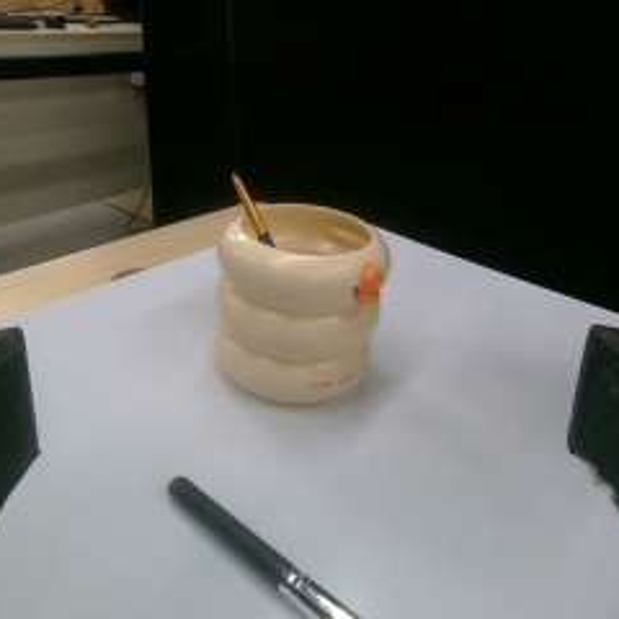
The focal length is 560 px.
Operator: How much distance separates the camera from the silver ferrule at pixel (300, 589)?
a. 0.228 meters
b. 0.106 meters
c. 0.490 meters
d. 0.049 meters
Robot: a
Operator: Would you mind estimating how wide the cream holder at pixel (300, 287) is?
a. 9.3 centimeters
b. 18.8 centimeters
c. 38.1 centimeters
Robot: a
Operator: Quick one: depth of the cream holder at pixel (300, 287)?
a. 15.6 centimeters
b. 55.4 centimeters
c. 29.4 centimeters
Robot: c
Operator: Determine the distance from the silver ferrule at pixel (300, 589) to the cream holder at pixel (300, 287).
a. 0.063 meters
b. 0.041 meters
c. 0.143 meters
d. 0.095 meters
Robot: c
